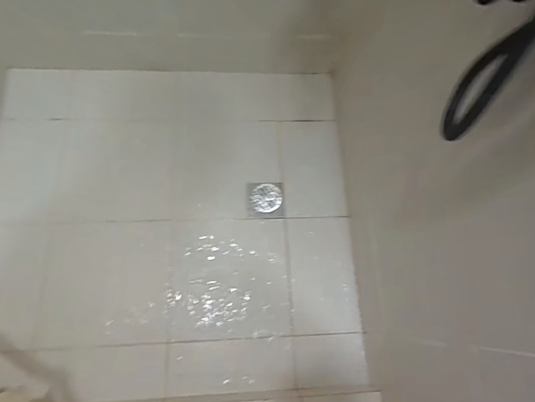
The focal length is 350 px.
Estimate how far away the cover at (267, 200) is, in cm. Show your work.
Edges: (246, 200), (284, 200)
Actual span ~ 10.4 cm
Apparent span = 284 - 246 = 38 px
Depth = focal length * actual span / apparent span = 350 * 10.4 / 38 = 95.8 cm
